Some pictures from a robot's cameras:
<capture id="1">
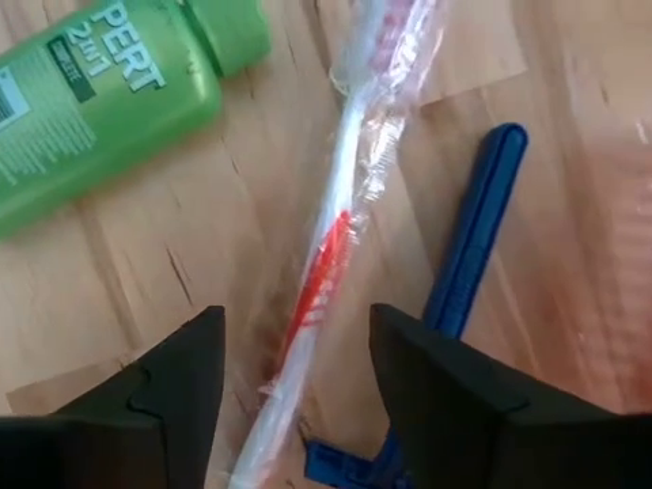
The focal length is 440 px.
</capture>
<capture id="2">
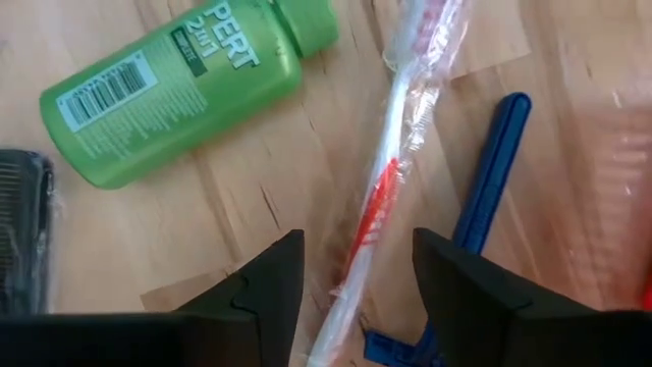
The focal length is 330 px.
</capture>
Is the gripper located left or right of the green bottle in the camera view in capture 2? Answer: Right
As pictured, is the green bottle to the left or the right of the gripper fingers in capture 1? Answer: Left
